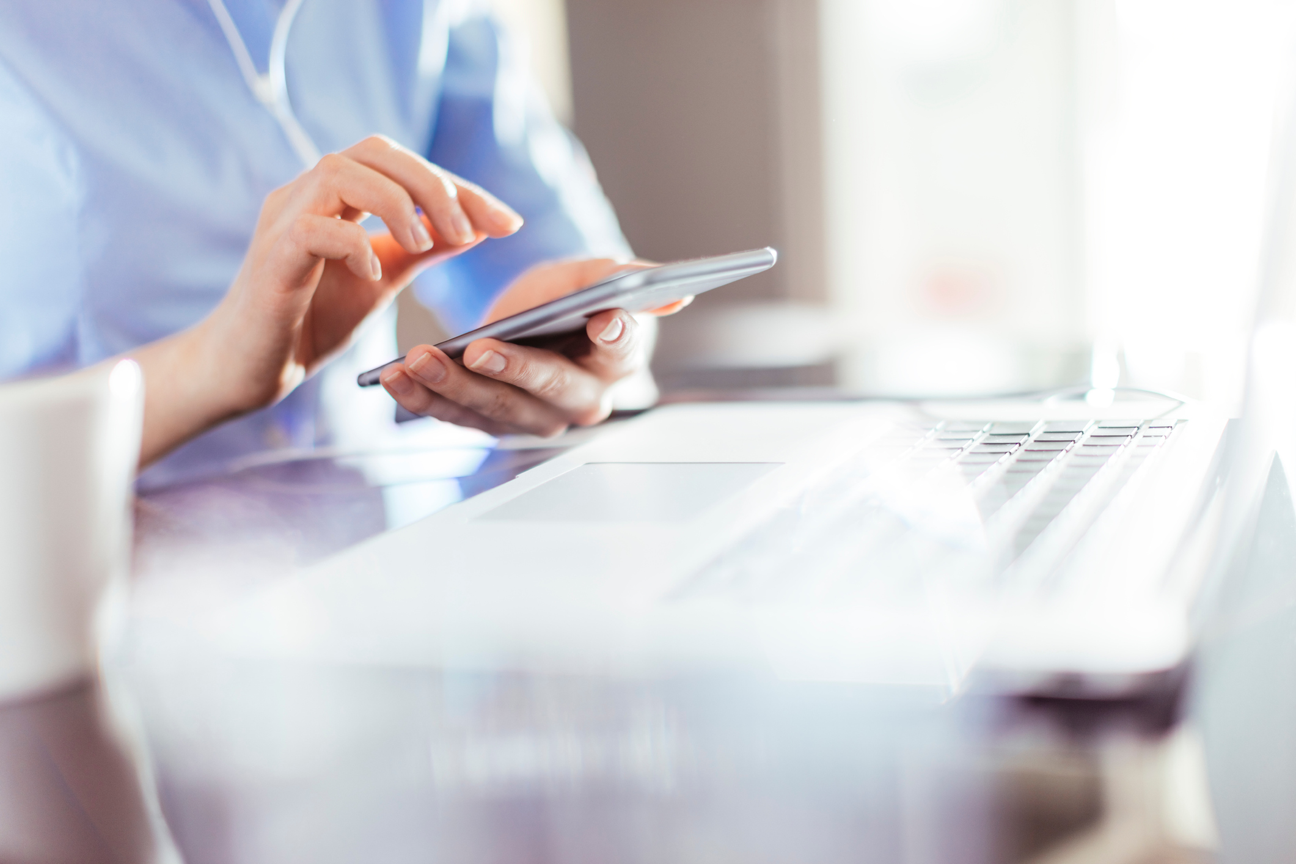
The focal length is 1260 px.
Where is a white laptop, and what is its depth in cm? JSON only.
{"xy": [795, 555], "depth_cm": 33.3}
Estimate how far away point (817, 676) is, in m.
0.282
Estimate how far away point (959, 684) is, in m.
0.275
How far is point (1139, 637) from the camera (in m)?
0.271
